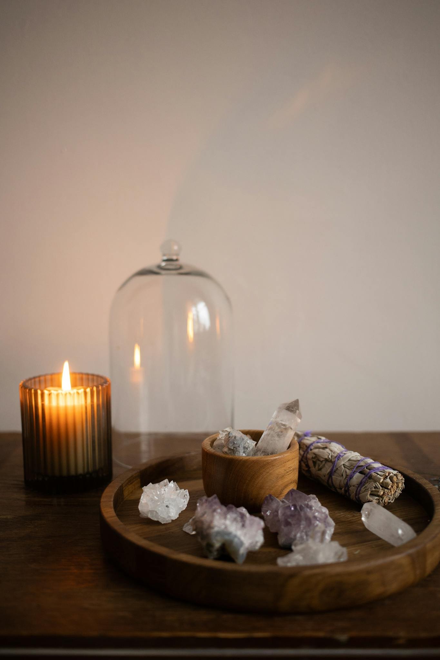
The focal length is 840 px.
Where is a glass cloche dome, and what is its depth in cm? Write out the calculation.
Position in the image: (169, 359)
Edge pixels: (155, 452), (179, 246)
Size in pixels = sqrt((179 - 155)^2 + (452 - 246)^2) = 207 px
True size: about 23.0 cm
Distance = focal length * true size / size in pixels = 840 * 23.0 / 207 = 93.3 cm
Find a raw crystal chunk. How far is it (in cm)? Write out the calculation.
Position in the image: (225, 529)
Edge pixels: (194, 515), (260, 545)
Size in pixels = sqrt((260 - 194)^2 + (545 - 515)^2) = 72 px
True size: about 5.1 cm
Distance = focal length * true size / size in pixels = 840 * 5.1 / 72 = 59.5 cm
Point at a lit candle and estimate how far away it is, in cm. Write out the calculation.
Position in the image: (66, 430)
Edge pixels: (64, 362), (70, 489)
Size in pixels = sqrt((70 - 64)^2 + (489 - 362)^2) = 127 px
True size: about 11.5 cm
Distance = focal length * true size / size in pixels = 840 * 11.5 / 127 = 76.1 cm
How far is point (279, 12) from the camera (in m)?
0.980
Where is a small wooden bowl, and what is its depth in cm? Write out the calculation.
Position in the image: (248, 474)
Edge pixels: (202, 474), (297, 474)
Size in pixels = 297 - 202 = 95 px
True size: about 7.4 cm
Distance = focal length * true size / size in pixels = 840 * 7.4 / 95 = 65.4 cm
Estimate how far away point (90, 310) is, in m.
1.028
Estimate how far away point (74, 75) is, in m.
0.987
